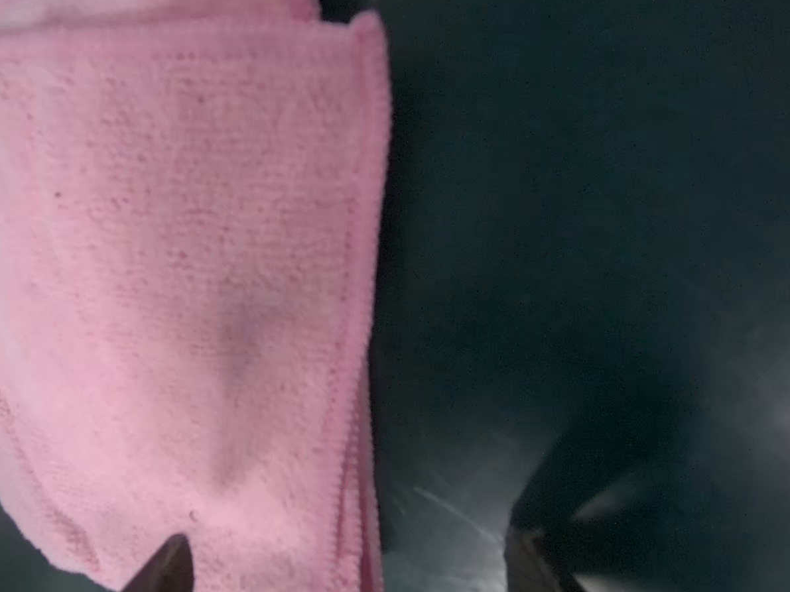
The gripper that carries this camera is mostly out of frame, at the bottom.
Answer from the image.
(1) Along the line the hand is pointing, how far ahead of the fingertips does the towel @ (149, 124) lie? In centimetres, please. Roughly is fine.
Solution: 3 cm
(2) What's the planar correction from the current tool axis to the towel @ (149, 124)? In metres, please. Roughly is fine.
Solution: 0.04 m left, 0.08 m up
